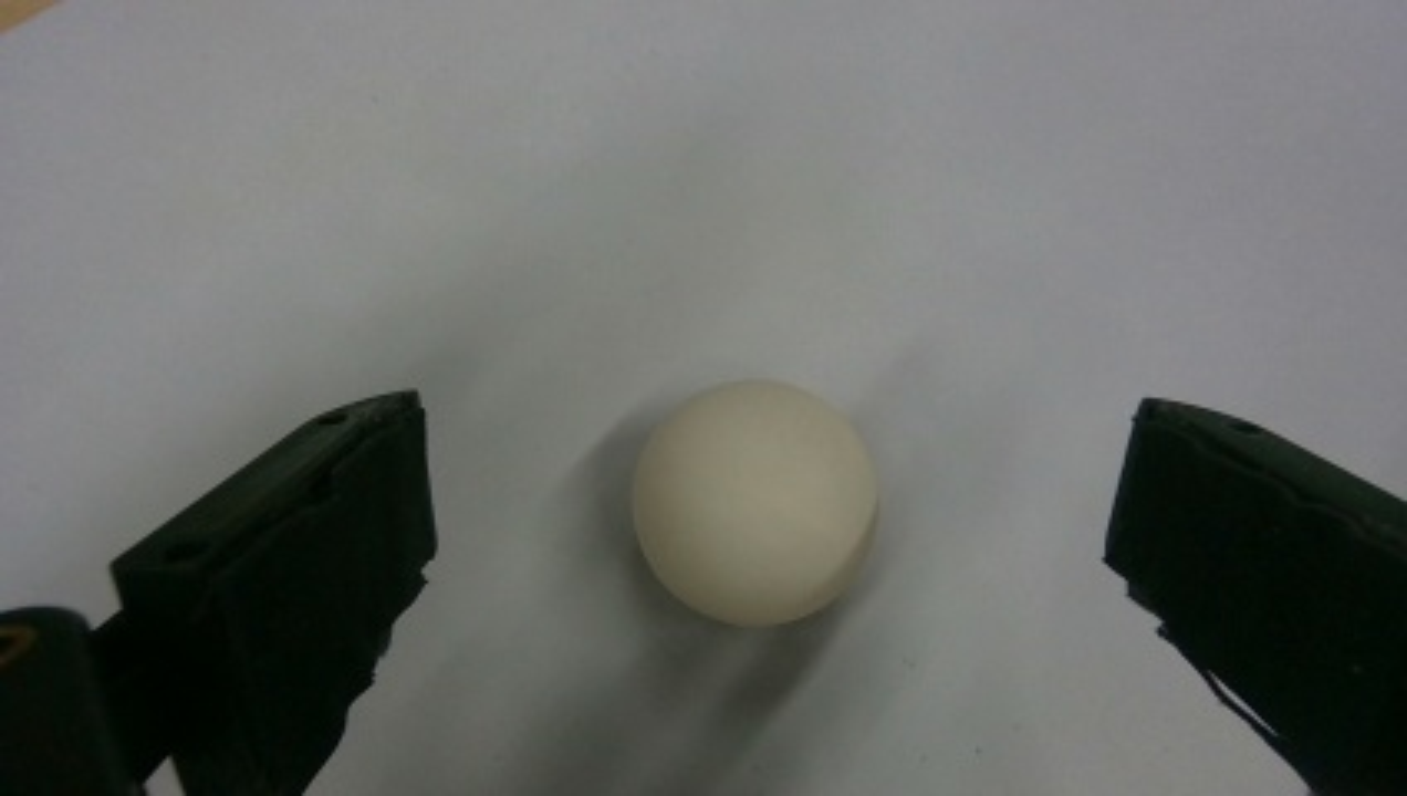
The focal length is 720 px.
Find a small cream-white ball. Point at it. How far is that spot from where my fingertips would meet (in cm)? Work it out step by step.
Where the fingertips would meet: pixel (764, 446), depth ≈ 11.4 cm
Small cream-white ball: pixel (754, 502), depth ≈ 10.3 cm
Ahead = object depth - fingertip depth = 10.3 - 11.4 = -1.1 cm
Right of the fingertips ≈ -0.2 cm
Down from the fingertips ≈ 0.7 cm
Total distance = √(ahead² + right² + down²) = √((-1.1)² + (-0.2)² + 0.7²) = 1.3 cm
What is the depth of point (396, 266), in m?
0.149
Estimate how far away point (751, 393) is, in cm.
11.1
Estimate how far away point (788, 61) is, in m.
0.178
